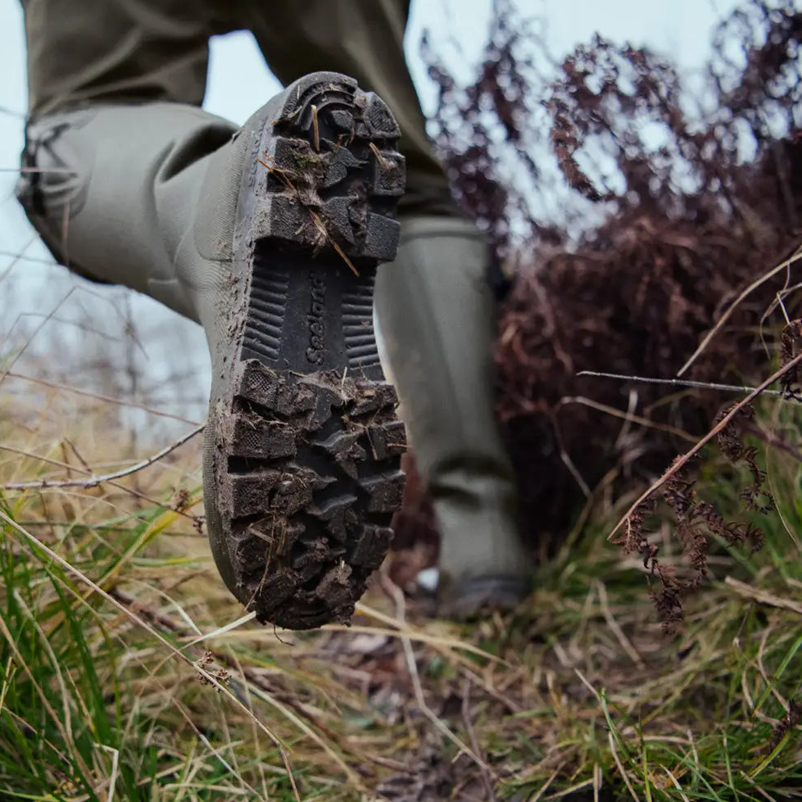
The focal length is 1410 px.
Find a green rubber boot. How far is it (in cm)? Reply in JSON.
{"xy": [258, 311], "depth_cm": 76.9}
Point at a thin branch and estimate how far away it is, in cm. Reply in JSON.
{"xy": [85, 482], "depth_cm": 81.5}
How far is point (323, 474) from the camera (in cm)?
78.3
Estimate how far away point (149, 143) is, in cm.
91.6
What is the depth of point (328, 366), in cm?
78.6
